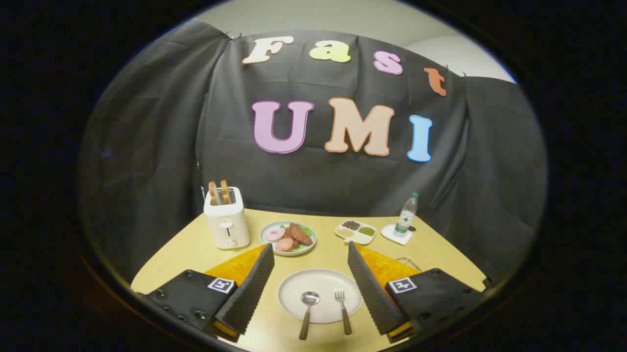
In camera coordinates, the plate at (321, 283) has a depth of 34.5 cm.
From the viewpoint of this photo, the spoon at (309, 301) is 27.6 cm away.
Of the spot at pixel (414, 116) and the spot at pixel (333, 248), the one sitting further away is the spot at pixel (414, 116).
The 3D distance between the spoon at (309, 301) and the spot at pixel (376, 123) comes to 86.6 cm.
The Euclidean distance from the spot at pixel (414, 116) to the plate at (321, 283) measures 99.8 cm.
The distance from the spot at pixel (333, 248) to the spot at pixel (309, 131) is 59.0 cm.
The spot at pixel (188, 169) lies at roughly 68.1 cm from the camera.
